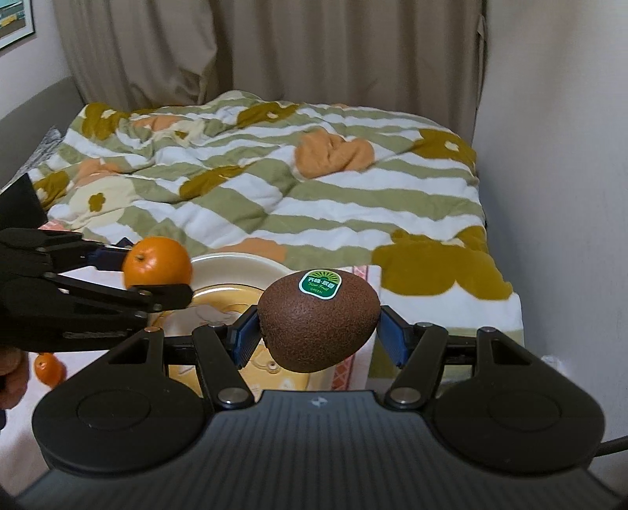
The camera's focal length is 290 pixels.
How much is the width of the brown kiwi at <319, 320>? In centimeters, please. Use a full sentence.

Width-wise, the brown kiwi at <319, 320> comes in at 5.4 cm.

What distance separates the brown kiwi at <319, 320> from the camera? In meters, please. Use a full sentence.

From the viewpoint of this photo, the brown kiwi at <319, 320> is 0.114 m away.

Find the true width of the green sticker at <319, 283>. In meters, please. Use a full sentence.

The green sticker at <319, 283> is approximately 0.017 m in width.

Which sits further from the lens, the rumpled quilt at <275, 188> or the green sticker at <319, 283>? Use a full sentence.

Of the green sticker at <319, 283> and the rumpled quilt at <275, 188>, the one with the larger depth is the rumpled quilt.

